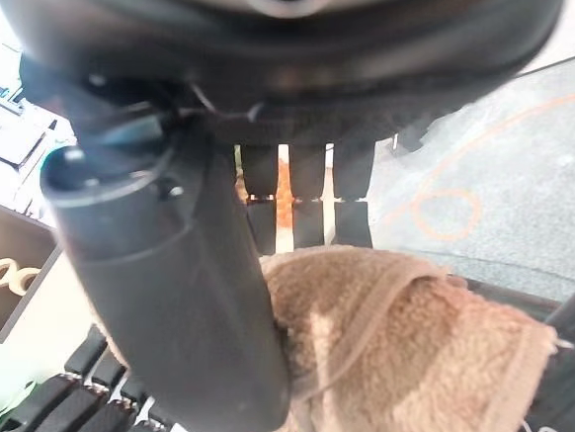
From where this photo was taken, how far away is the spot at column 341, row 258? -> 6.6 cm
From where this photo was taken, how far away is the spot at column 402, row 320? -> 5.9 cm
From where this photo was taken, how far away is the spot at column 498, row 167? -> 28.3 cm
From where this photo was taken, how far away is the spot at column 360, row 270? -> 6.3 cm
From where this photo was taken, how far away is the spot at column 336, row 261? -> 6.5 cm
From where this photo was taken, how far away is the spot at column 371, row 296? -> 5.9 cm
